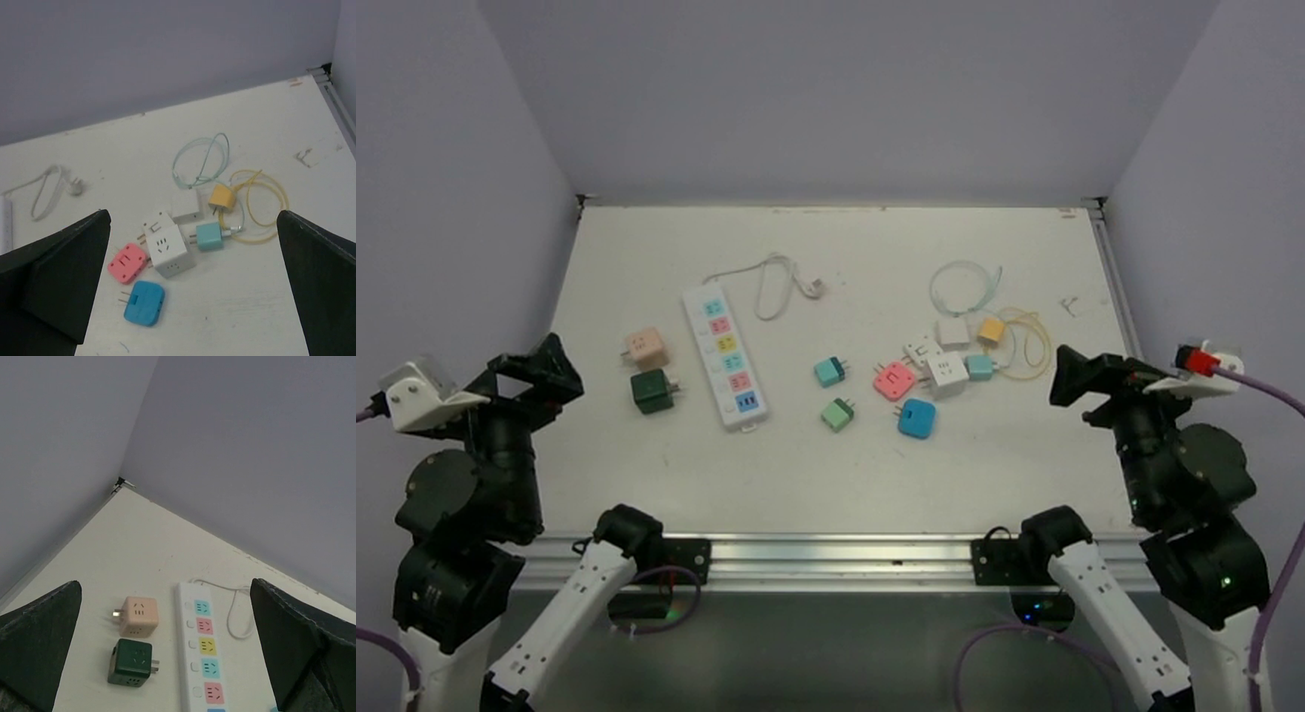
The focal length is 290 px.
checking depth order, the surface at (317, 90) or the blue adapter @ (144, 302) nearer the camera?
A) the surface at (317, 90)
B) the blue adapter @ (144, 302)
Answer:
B)
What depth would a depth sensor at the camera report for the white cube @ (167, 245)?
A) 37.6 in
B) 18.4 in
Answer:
B)
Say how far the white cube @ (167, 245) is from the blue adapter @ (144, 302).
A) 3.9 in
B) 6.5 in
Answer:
A)
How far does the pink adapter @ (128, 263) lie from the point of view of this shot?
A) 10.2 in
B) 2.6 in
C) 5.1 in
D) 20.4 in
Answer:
D)
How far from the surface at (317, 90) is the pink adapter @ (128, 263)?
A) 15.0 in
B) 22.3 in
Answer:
B)
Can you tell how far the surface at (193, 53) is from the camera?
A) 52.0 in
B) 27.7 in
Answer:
B)
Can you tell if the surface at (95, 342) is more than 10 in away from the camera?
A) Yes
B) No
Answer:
A)
